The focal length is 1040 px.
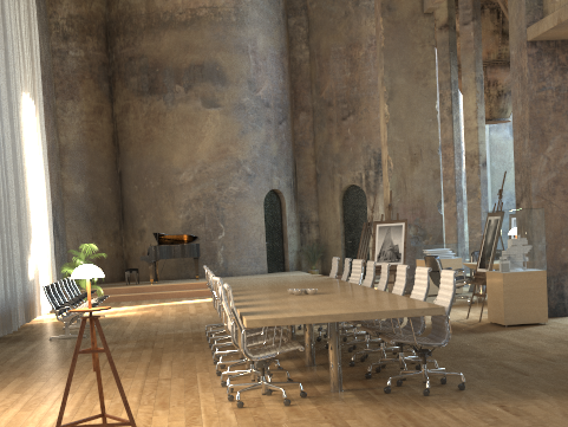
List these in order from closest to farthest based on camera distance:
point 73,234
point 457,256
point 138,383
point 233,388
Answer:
point 233,388
point 138,383
point 73,234
point 457,256

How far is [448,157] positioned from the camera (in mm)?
22838

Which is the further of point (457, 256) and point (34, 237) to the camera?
point (457, 256)

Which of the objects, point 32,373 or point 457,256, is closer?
point 32,373

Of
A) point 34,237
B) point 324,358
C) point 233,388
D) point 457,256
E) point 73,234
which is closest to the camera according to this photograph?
point 233,388

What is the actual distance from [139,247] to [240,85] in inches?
202

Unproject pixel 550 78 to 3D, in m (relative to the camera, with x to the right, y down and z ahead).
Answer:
(3.71, -1.85, 14.83)

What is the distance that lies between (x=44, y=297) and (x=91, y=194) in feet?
25.5

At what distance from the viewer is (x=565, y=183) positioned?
1482 centimetres

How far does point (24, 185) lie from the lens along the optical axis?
19.3m

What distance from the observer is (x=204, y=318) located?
18.2 meters

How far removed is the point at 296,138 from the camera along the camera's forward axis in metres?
30.0

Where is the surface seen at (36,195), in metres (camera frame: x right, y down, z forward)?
(-4.94, -0.34, 20.70)

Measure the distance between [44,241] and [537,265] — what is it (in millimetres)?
37366

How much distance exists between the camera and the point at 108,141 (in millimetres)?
28873

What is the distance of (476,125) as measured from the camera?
68.7 feet

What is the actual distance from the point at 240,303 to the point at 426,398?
2404 mm

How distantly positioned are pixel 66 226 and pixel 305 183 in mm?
6910

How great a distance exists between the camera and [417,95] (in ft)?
71.3

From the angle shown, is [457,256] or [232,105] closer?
[232,105]

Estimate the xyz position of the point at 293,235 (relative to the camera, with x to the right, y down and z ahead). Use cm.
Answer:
(26, 65, 2923)

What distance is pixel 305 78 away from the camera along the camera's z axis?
98.5 feet

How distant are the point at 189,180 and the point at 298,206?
365 cm
